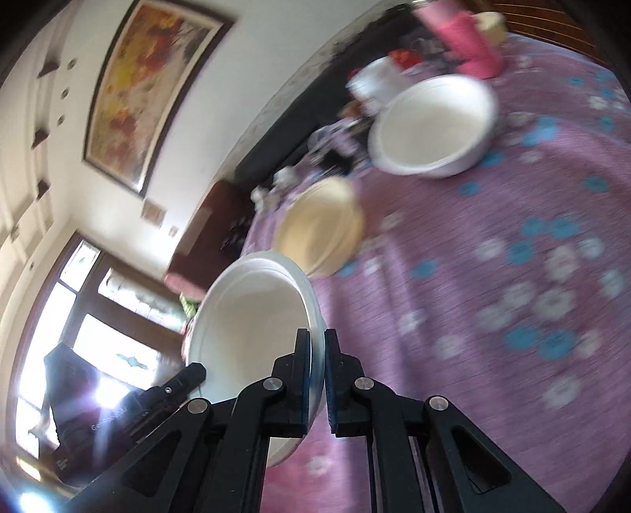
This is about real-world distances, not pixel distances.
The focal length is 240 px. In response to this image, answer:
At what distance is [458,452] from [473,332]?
0.12 m

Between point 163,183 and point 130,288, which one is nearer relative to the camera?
point 163,183

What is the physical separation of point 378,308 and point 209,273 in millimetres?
1397

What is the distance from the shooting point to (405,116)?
247 millimetres

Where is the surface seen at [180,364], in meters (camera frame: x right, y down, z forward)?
(-1.751, 1.226, 2.725)

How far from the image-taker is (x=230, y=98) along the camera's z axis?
1.33m

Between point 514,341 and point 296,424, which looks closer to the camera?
point 296,424

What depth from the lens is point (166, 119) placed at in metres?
1.39

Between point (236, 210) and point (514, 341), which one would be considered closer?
point (514, 341)

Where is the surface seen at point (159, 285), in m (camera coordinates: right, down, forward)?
(-2.190, 0.181, 2.993)

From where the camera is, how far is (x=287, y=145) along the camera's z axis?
1410 mm

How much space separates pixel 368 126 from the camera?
308 millimetres

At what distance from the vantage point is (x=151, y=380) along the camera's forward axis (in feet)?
7.72

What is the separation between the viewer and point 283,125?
134.9 cm

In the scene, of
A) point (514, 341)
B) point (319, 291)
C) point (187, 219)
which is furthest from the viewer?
point (187, 219)

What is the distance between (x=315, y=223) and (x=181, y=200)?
223.5 cm

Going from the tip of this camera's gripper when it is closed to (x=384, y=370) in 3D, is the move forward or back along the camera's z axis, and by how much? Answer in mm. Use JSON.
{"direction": "forward", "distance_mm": 52}

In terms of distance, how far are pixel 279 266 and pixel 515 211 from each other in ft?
0.64

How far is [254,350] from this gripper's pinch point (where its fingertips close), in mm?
89

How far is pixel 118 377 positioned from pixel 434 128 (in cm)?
345.2

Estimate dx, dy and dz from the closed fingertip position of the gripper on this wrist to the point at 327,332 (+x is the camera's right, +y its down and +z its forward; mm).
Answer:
(7, -7, -14)

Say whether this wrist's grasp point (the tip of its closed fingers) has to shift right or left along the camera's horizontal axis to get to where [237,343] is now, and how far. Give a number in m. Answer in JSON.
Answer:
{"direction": "left", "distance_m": 0.068}

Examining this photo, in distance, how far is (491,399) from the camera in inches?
4.12

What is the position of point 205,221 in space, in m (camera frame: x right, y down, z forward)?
(-0.737, -0.351, 1.547)

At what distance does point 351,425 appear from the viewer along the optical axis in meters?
0.06

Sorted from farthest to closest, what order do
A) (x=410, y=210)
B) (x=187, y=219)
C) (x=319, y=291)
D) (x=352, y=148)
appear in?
(x=187, y=219) → (x=352, y=148) → (x=319, y=291) → (x=410, y=210)

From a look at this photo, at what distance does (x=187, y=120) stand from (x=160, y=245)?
5.610 feet
